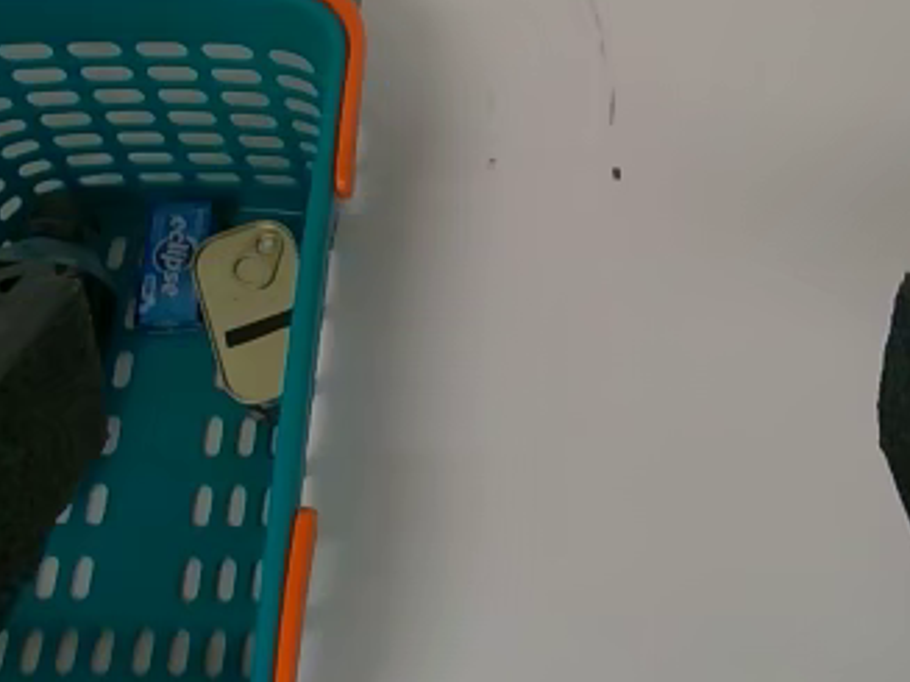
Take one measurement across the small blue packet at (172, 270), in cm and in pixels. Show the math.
Actual span ~ 7.4 cm
Opposite edges: (164, 330), (183, 203)
Apparent span = sqrt((183 - 164)**2 + (330 - 203)**2) = 128 px
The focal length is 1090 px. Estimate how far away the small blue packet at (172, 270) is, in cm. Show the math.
Distance from the camera = focal length * actual span / apparent span = 1090 * 7.4 / 128 = 63.0 cm
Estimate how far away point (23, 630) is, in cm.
53.7
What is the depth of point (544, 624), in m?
0.418
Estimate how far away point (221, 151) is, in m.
0.603
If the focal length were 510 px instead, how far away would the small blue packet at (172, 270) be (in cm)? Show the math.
Distance from the camera = focal length * actual span / apparent span = 510 * 7.4 / 128 = 29.5 cm
